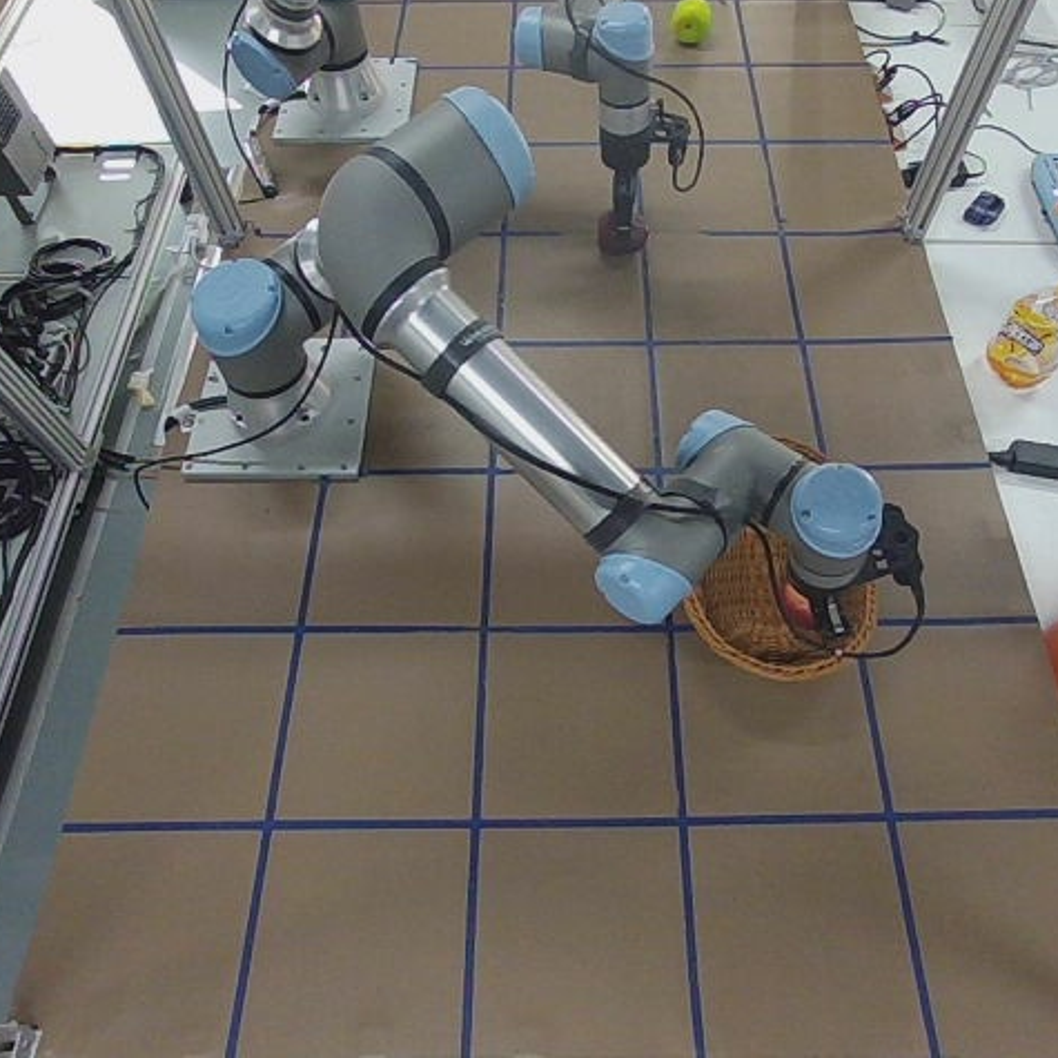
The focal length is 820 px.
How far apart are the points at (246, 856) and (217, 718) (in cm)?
17.1
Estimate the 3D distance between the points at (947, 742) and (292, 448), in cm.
95.7
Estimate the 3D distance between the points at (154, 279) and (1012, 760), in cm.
239.4
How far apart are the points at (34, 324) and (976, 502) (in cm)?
225.5
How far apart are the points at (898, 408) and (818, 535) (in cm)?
62.9
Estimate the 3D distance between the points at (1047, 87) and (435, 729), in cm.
182.2
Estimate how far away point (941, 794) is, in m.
0.958
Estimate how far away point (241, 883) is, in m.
0.916
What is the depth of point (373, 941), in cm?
88.8
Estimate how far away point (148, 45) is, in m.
1.111
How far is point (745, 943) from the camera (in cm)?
88.6
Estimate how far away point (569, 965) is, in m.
0.874
